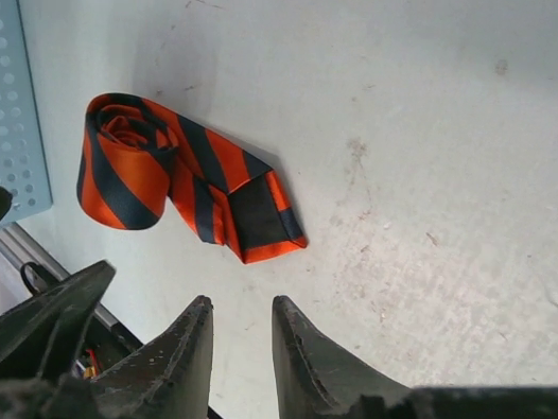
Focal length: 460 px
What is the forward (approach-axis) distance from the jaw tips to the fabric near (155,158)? about 5.1 in
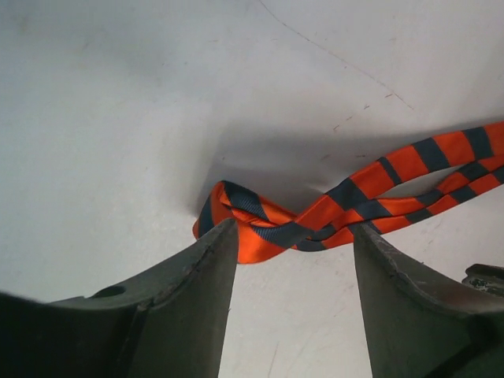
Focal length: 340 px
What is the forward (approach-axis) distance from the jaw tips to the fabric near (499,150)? about 5.8 in
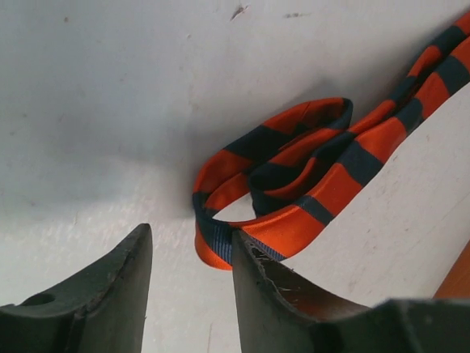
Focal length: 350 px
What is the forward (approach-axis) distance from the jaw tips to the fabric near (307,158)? about 1.8 in
